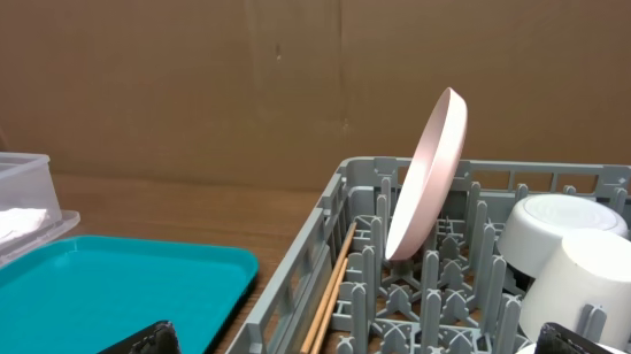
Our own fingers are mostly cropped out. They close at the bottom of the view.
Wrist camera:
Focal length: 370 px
can u tell if the teal tray seen at (94,286) is left or right of gripper
=> The teal tray seen at (94,286) lies to the gripper's left.
Along the tool's pointing axis, how far past the tip is the teal tray seen at (94,286)? Use inches.
=> Ignoring sideways offset, the teal tray seen at (94,286) is ahead of the fingertips along the gripper's pointing direction by 10.6 in.
